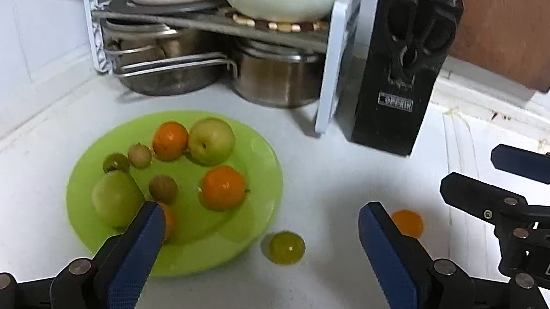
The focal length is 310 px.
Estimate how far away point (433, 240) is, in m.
0.255
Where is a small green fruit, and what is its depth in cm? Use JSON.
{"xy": [287, 247], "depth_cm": 22.9}
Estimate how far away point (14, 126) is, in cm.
35.3
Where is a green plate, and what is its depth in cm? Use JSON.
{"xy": [256, 200], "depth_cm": 27.7}
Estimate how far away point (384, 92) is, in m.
0.332
